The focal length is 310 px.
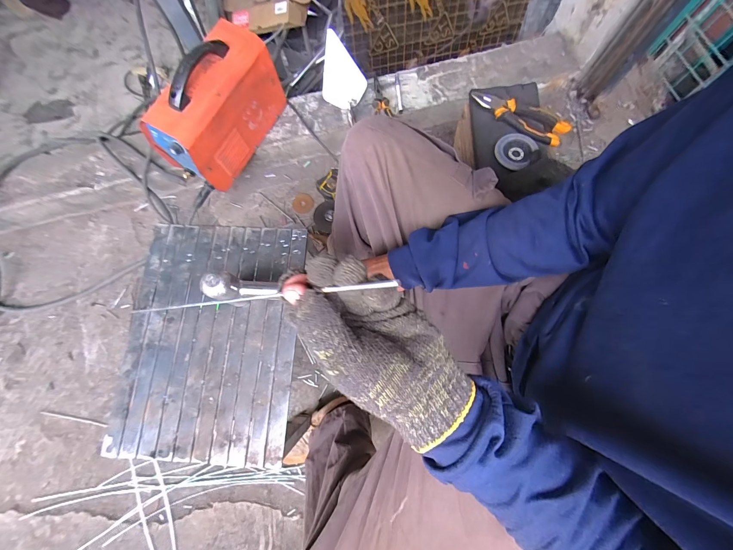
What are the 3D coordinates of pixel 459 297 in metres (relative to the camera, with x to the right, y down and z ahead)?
(0.126, 0.030, 0.418)

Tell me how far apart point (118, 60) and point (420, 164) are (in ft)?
5.741

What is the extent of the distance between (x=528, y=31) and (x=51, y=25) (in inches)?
81.58

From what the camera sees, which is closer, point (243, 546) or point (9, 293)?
point (243, 546)

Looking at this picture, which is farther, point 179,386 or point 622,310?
point 179,386

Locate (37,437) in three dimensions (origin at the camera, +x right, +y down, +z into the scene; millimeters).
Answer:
(-863, 427, 812)

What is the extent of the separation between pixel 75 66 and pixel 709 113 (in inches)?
84.06

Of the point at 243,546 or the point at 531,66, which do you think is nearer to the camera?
the point at 243,546

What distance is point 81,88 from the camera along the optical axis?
53.96 inches

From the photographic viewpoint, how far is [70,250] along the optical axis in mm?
918

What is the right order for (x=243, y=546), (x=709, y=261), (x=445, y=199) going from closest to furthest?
1. (x=709, y=261)
2. (x=445, y=199)
3. (x=243, y=546)

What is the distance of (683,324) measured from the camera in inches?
7.76

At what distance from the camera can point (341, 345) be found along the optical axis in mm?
205

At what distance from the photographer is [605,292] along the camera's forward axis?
0.278 m

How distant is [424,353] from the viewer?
0.737 feet

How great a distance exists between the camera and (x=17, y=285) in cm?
90.3

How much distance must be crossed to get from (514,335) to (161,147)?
33.53 inches

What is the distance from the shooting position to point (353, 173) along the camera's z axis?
0.440m

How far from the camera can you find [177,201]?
94.4 centimetres

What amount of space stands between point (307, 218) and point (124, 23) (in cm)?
145.9

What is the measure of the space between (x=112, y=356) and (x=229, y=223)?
18.85 inches

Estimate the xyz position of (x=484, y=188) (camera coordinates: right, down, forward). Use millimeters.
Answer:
(156, -115, 411)

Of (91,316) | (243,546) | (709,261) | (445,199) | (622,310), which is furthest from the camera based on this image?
(91,316)
